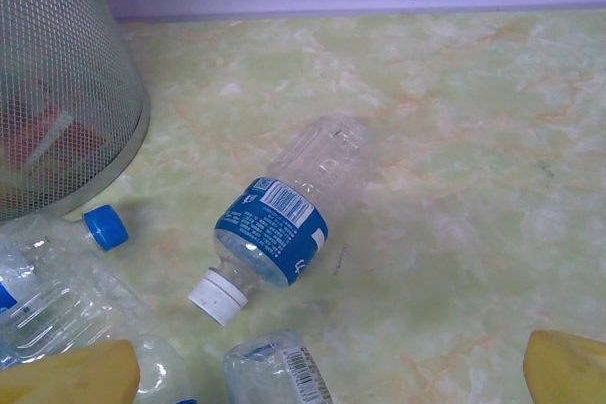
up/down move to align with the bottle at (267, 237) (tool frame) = 4 centimeters down
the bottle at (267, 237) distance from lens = 23 centimeters
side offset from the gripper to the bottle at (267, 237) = 3 centimeters to the left
